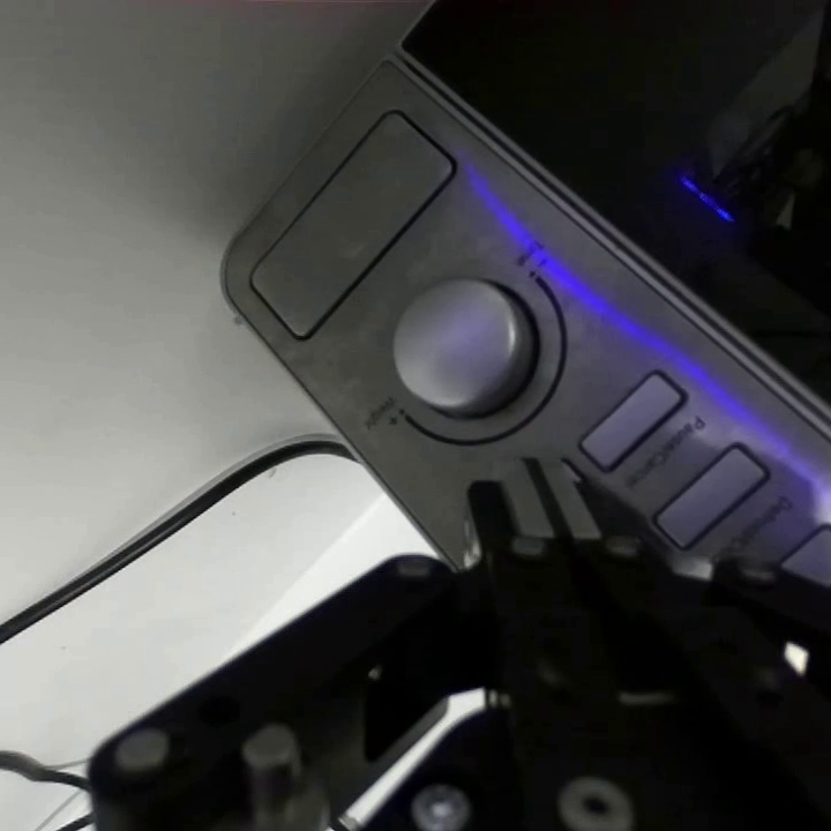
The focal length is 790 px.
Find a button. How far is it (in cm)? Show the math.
Location: (633, 420)
Opposite edges: (591, 461), (670, 383)
Size in the image = √((670 − 591)² + (461 − 383)²) = 111 px
Real size ≈ 2.3 cm
Distance = focal length × real size / size in the image = 790 × 2.3 / 111 = 16.4 cm
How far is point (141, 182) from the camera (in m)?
0.199
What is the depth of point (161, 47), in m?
0.175
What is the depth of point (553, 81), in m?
0.184
